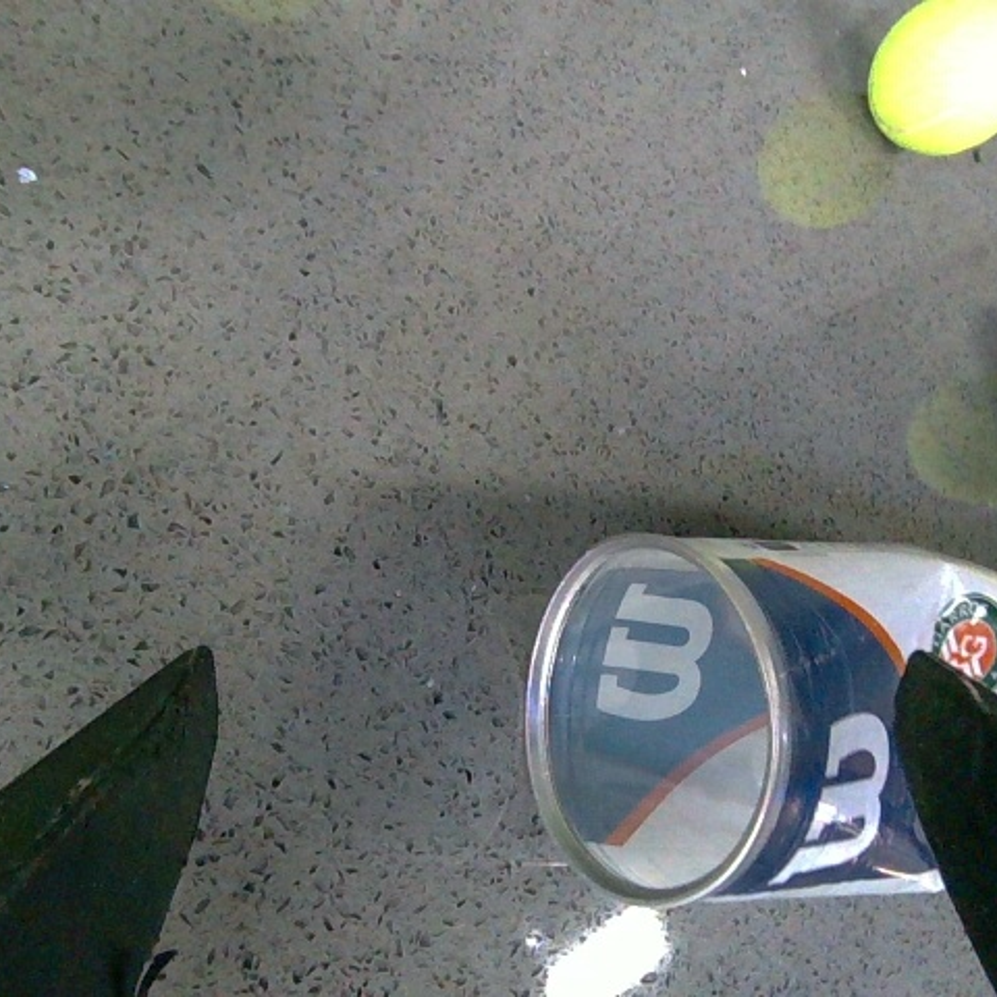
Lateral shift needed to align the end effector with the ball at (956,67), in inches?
Right: 7.9 in
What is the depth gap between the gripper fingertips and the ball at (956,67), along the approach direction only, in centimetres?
32.5 cm
